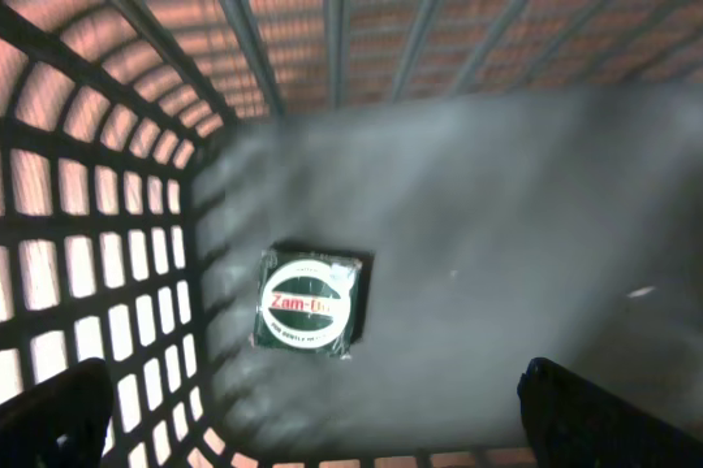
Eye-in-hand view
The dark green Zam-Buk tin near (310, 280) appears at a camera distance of 11 inches.
